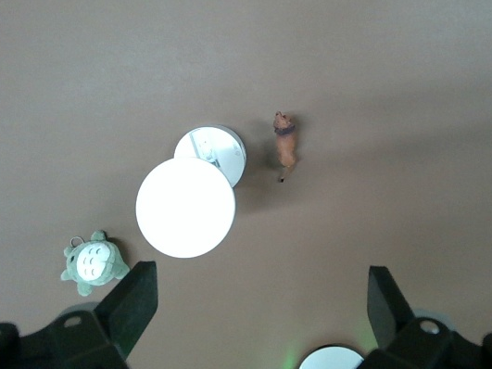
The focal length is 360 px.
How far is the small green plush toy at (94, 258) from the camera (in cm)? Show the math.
True size: about 11.2 cm
Opposite edges: (61, 275), (117, 248)
Size in pixels = sqrt((117 - 61)^2 + (275 - 248)^2) = 62 px
Distance from the camera = focal length * true size / size in pixels = 360 * 11.2 / 62 = 65.0 cm
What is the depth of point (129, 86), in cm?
60.5
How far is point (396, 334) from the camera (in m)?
0.113
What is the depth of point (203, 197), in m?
0.419
